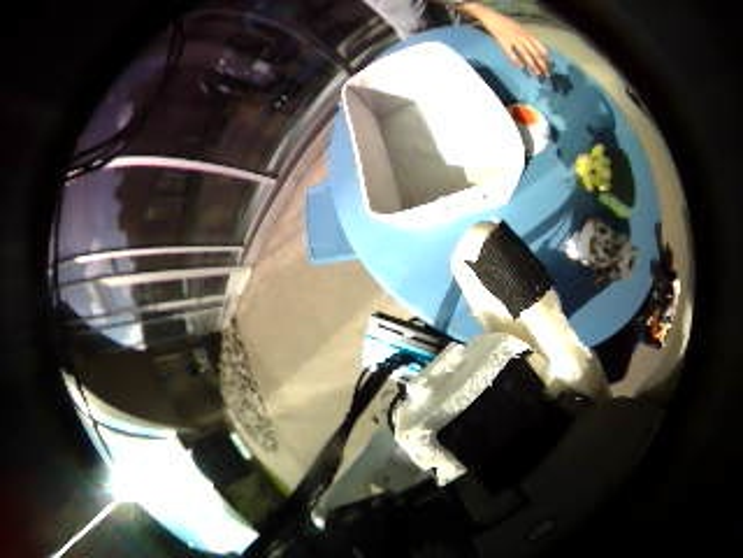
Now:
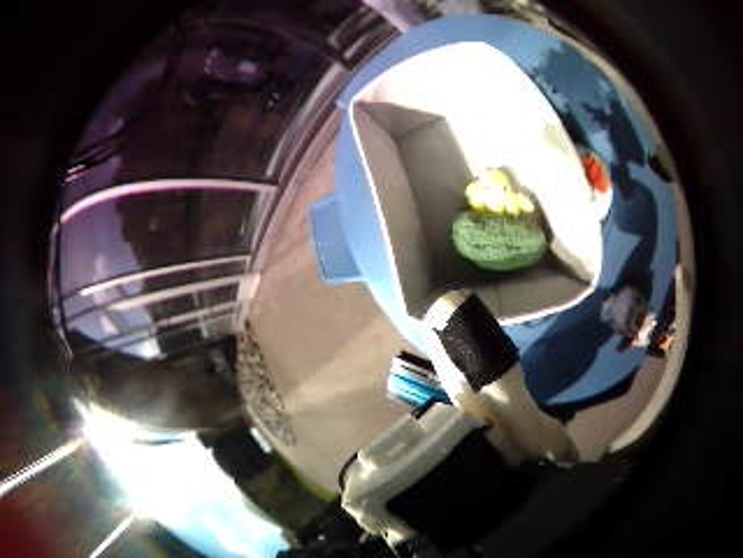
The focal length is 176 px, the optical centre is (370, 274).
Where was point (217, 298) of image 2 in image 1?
[206, 289]
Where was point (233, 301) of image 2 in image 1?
[222, 294]
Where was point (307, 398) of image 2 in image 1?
[288, 399]
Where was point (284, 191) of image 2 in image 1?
[282, 186]
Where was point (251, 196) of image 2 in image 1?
[251, 187]
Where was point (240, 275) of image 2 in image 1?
[231, 267]
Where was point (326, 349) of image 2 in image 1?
[309, 346]
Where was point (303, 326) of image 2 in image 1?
[288, 321]
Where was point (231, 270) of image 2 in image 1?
[222, 261]
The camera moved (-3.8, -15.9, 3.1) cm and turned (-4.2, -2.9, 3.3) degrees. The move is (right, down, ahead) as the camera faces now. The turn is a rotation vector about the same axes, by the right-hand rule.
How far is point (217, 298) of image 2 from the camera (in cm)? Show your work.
Match in image 1: (206, 289)
Lens distortion: too large to triangulate
Depth ≈ 241.2 cm
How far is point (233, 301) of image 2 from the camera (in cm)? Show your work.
Match in image 1: (222, 294)
Lens distortion: too large to triangulate
Depth ≈ 257.4 cm
